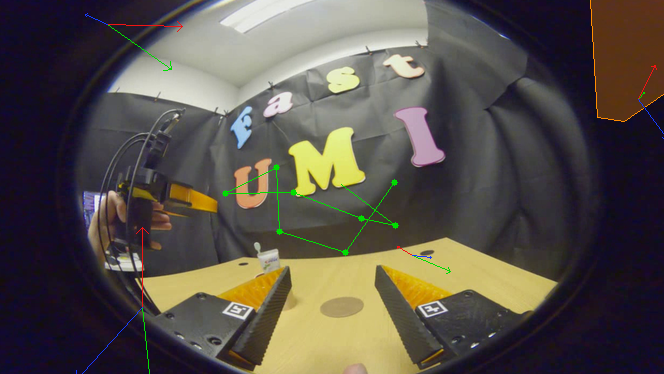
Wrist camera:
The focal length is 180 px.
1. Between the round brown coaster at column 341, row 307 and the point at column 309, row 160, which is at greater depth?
point at column 309, row 160
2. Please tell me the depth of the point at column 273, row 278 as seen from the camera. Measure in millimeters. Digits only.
119
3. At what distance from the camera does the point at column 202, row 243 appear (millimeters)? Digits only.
955
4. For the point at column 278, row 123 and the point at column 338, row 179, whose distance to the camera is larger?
point at column 278, row 123
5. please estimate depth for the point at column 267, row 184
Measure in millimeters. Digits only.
943
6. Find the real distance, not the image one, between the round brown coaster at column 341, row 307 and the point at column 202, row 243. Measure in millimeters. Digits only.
1223
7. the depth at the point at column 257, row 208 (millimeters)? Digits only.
929
